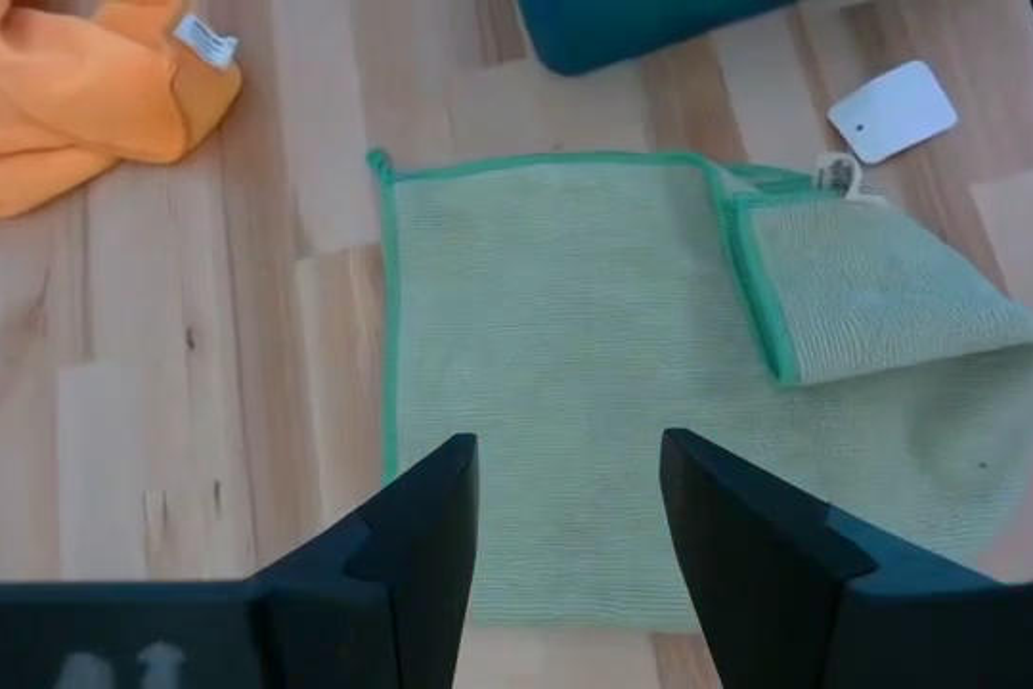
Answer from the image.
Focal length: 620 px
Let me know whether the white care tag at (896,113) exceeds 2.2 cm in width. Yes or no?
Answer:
Yes.
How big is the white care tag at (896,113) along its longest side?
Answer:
4.9 cm.
